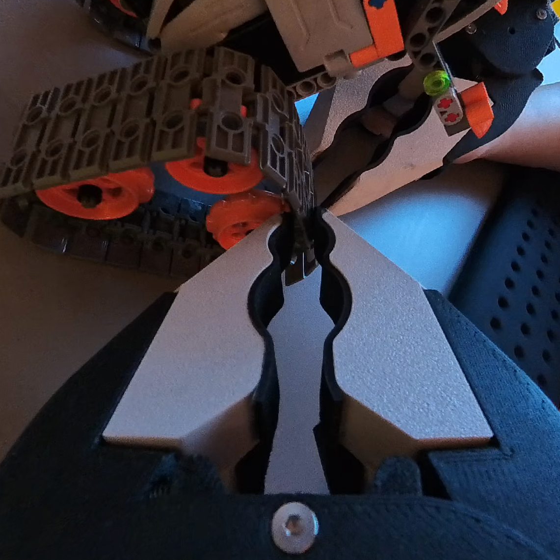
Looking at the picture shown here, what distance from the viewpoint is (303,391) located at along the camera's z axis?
7.19 inches

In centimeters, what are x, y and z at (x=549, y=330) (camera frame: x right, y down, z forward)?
(19.1, 3.4, 26.9)

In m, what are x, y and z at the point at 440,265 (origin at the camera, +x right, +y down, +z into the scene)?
(0.112, -0.011, 0.266)

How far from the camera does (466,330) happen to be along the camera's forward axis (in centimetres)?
8.3

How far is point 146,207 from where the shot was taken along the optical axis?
0.534 ft

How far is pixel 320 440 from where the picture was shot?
17.8cm

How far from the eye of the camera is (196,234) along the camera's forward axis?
170 millimetres

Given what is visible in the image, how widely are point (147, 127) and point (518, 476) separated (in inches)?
4.35

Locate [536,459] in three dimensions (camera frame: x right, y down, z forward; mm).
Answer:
(40, 27, 61)

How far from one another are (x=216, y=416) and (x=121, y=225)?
0.362ft

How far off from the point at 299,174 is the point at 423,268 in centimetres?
15.8

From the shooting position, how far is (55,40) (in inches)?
6.92

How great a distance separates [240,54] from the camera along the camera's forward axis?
11.4 cm

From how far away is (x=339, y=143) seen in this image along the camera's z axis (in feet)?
0.66

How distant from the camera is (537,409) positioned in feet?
0.22
